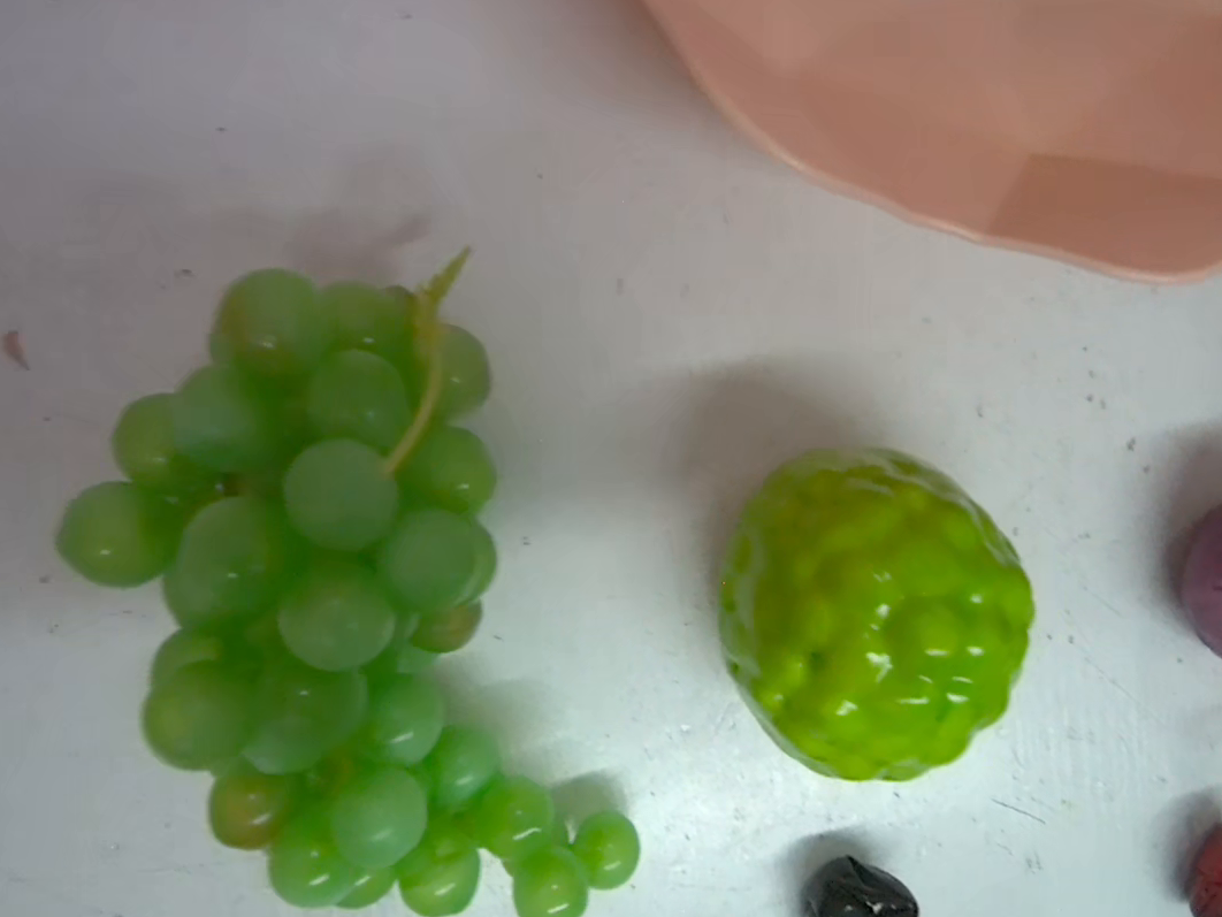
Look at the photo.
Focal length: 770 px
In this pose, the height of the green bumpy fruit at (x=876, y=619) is 6.9 centimetres.
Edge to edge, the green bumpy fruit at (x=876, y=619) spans 6.9 centimetres.
